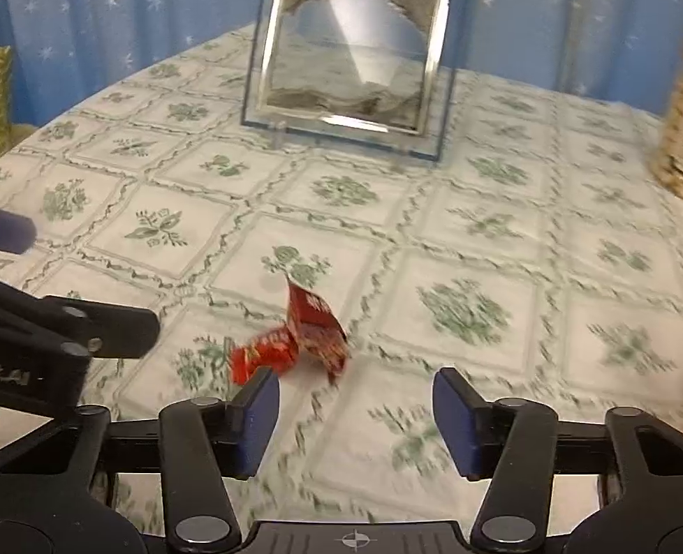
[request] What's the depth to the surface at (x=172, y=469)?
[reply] The depth is 7.1 cm.
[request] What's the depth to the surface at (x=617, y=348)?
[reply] The depth is 25.5 cm.
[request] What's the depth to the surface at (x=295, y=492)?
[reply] The depth is 19.8 cm.
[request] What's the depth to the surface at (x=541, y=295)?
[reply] The depth is 28.7 cm.
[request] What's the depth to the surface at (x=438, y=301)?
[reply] The depth is 28.4 cm.
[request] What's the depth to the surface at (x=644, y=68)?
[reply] The depth is 57.9 cm.
